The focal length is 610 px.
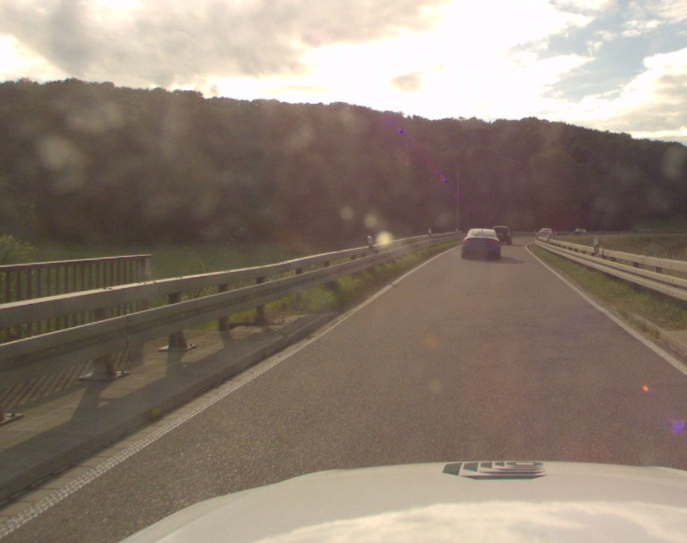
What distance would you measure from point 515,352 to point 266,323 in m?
4.11

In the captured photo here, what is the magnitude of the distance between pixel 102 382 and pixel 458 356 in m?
3.44

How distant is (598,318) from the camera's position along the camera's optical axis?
9.18 meters

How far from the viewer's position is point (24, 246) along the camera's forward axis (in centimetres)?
1795

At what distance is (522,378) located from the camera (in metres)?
5.84

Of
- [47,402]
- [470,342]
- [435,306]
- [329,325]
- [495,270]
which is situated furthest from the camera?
[495,270]

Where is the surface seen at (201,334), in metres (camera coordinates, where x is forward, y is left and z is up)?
(8.27, 1.63, -0.75)

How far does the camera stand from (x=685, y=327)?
23.6ft

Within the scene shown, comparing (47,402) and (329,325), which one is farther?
(329,325)

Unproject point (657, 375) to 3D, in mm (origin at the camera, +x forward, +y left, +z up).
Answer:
(5621, -3105, -1042)

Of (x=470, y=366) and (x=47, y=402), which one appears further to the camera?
(x=470, y=366)

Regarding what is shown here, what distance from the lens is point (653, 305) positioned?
9.62 metres

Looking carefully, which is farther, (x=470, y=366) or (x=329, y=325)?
(x=329, y=325)

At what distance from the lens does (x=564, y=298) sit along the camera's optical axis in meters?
11.9

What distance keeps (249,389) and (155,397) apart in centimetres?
78

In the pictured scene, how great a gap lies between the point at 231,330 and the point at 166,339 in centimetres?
84

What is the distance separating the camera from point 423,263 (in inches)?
855

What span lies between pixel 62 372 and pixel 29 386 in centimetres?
51

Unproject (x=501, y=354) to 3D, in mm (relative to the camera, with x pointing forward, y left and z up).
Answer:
(6918, -1848, -965)

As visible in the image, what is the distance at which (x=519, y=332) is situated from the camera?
323 inches

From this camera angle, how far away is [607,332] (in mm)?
7856

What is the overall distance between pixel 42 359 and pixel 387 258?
647 inches

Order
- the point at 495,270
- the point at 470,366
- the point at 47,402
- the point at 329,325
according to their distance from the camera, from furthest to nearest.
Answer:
the point at 495,270
the point at 329,325
the point at 470,366
the point at 47,402
